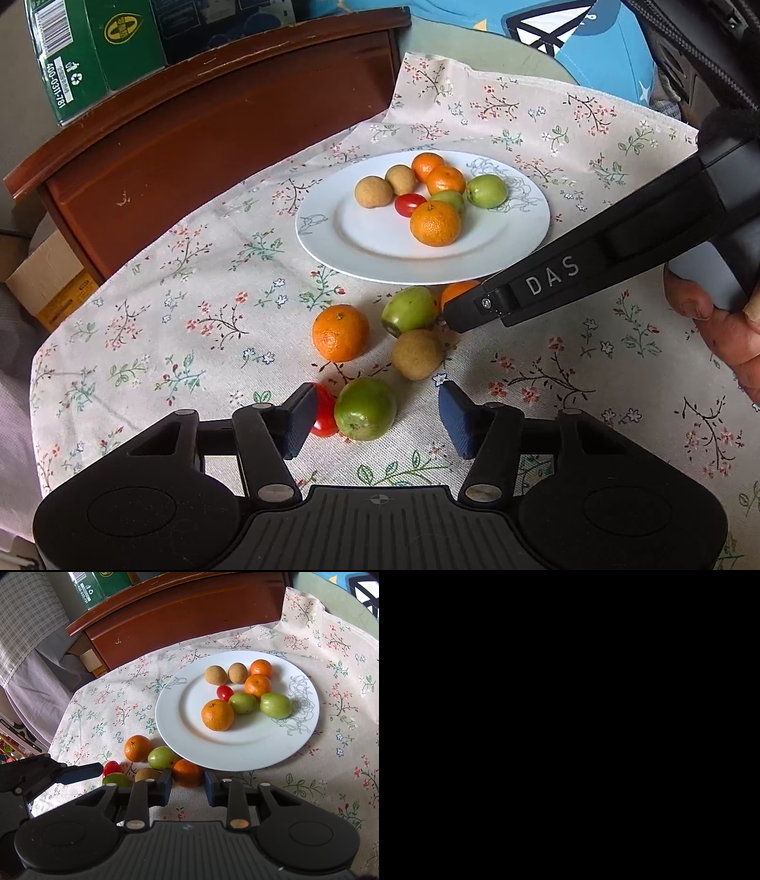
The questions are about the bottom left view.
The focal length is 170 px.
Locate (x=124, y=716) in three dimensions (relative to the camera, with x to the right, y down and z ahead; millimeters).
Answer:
(-101, -24, 273)

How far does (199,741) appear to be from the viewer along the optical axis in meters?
0.18

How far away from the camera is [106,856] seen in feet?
0.13

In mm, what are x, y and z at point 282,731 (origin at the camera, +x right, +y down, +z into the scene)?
(97, 1, 159)

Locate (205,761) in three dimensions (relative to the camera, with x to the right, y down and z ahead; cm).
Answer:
(1.7, 2.8, 16.1)

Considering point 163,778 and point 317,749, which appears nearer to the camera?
point 163,778

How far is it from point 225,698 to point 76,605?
0.83 metres

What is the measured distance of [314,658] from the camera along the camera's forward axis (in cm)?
21.5

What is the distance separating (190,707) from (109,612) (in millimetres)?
252

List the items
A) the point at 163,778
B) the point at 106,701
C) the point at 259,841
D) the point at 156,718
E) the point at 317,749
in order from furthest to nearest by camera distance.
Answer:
the point at 106,701
the point at 156,718
the point at 317,749
the point at 163,778
the point at 259,841

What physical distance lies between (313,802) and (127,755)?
0.20 metres

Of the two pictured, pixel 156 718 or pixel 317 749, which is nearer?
pixel 317 749

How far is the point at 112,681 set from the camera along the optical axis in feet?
1.18

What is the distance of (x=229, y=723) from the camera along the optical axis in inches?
6.85

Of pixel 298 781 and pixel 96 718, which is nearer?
pixel 298 781

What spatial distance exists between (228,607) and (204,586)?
6.4 cm

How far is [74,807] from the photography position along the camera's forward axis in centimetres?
5.9

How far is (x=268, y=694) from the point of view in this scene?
0.17 metres

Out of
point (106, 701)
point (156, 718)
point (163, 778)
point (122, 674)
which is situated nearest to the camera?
point (163, 778)

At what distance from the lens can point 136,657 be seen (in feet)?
1.19

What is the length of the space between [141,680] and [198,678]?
119 mm

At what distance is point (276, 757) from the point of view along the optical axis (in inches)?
5.58

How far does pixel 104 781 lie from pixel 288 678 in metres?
0.26
